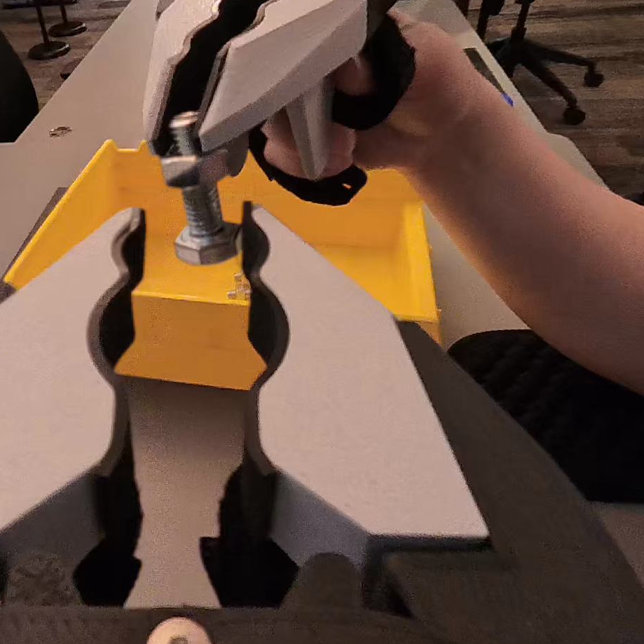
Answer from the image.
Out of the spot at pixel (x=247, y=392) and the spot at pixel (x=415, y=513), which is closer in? Going with the spot at pixel (x=415, y=513).
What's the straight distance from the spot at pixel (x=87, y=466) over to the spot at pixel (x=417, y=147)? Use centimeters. ~24.8 cm
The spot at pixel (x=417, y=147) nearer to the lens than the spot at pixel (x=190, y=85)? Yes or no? No
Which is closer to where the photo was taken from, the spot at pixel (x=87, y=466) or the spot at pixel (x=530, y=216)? The spot at pixel (x=87, y=466), it seems.
